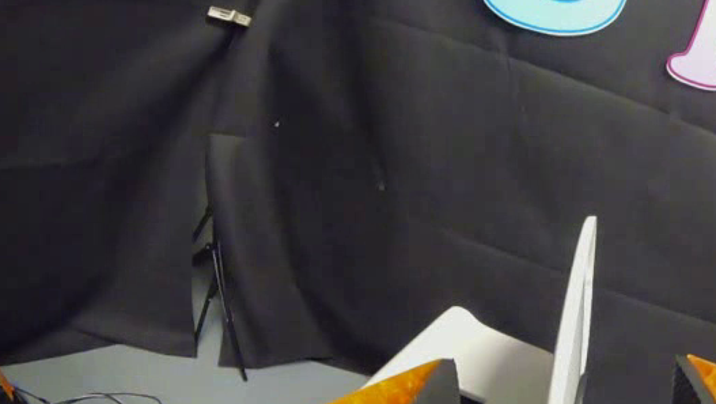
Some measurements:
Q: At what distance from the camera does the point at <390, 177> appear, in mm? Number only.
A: 968
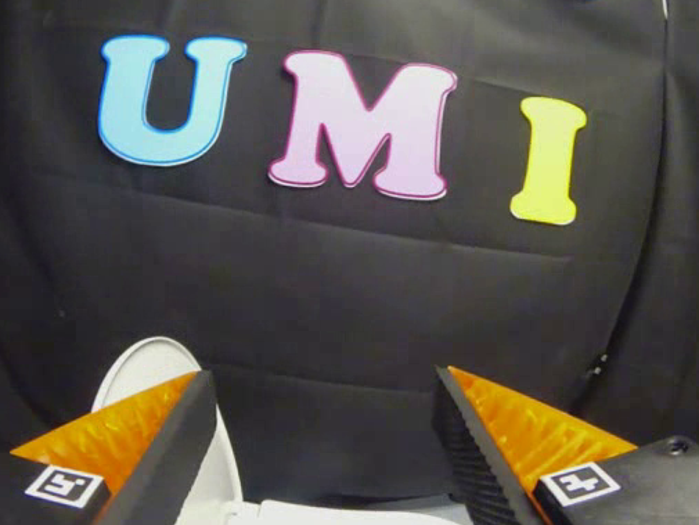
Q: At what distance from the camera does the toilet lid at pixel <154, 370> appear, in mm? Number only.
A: 428
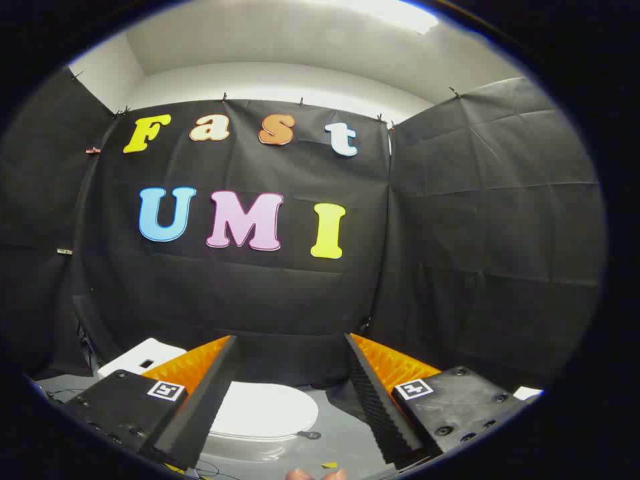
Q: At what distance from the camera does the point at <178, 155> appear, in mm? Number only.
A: 898
